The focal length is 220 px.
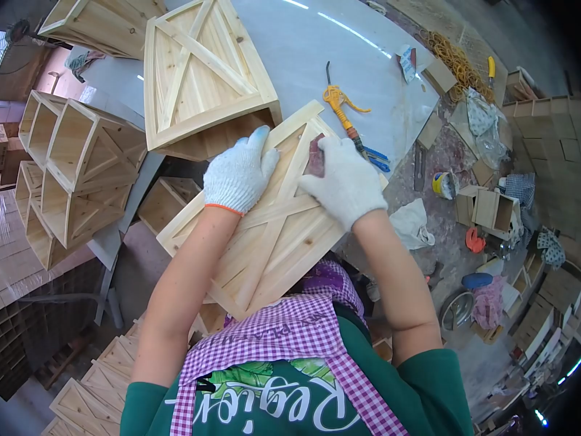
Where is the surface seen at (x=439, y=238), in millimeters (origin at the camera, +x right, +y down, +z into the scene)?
(496, 63, 617)

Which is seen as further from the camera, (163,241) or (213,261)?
(163,241)

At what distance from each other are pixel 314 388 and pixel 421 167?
63.4 centimetres

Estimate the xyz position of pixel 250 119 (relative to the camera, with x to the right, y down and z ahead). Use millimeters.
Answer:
(-96, -251, 523)

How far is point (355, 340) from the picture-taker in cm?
23.1

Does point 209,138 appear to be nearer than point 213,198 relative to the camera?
No

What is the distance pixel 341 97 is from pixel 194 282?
1.757ft

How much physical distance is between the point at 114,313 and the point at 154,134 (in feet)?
6.652

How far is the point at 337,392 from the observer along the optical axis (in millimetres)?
163

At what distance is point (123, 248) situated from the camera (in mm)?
1339

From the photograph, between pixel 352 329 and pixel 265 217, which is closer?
pixel 352 329

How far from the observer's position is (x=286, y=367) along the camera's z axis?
0.204m

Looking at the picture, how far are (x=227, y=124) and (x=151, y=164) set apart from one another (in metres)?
0.492

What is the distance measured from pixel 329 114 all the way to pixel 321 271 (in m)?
0.401

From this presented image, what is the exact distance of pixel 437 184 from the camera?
1.819 ft

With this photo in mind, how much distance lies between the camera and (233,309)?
37.9 cm

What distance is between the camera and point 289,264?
1.260 ft

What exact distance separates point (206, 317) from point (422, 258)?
104.8cm

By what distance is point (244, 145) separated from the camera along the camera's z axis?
0.330m

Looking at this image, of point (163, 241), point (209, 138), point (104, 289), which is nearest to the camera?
point (163, 241)

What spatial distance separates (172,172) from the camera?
124.1cm

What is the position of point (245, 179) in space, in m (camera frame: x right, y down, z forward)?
(-0.065, -0.055, 0.316)

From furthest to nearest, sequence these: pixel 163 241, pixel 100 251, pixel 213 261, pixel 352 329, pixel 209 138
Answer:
pixel 100 251 → pixel 209 138 → pixel 163 241 → pixel 213 261 → pixel 352 329
